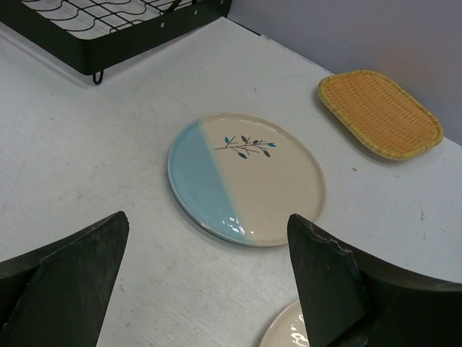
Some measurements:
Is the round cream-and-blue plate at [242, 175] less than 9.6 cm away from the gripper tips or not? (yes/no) no
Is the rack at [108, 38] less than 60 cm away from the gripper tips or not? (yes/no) yes
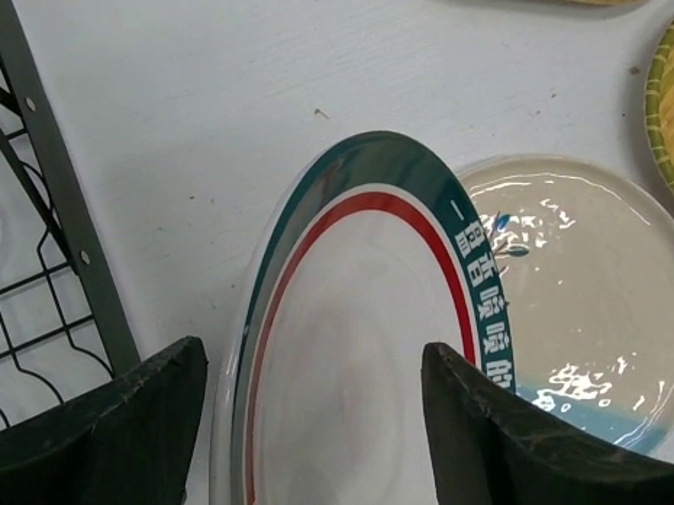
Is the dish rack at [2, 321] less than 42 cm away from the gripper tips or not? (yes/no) yes
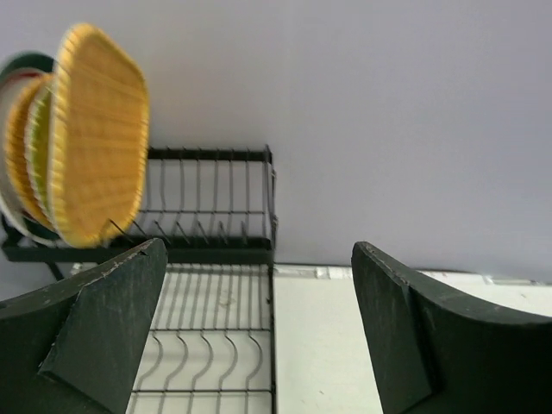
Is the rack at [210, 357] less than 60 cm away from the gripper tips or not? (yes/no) yes
